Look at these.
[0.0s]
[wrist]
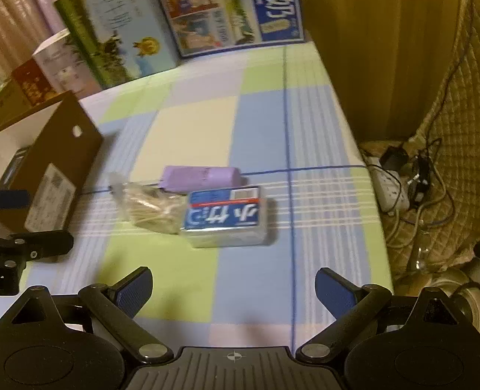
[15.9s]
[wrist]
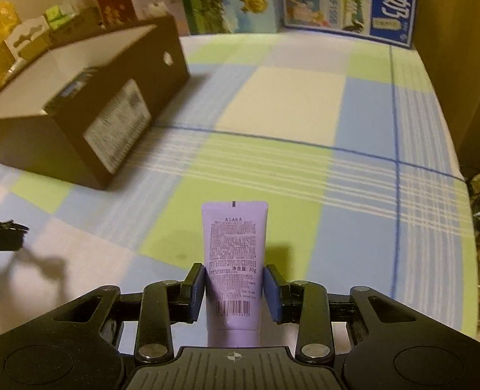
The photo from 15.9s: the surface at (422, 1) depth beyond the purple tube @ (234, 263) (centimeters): 26.4
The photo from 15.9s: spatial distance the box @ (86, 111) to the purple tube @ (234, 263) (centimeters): 22.1
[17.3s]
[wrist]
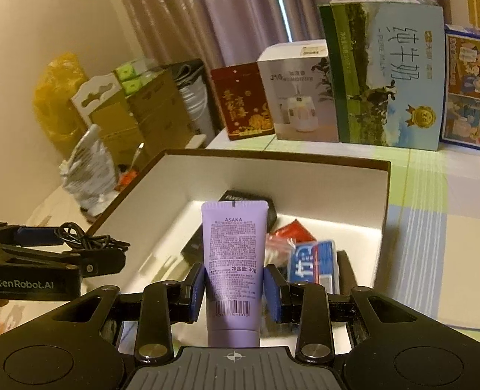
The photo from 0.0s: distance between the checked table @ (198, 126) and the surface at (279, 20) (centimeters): 29.6
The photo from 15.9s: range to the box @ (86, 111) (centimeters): 24.2
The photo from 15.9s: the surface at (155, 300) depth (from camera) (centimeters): 8.2
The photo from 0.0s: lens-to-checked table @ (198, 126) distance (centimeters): 40.9
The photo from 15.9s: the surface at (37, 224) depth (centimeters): 27.5
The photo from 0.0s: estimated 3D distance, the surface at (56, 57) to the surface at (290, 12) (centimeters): 53.6
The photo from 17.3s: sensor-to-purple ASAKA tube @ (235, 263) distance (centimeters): 13.5
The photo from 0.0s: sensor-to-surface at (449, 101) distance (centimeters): 54.3
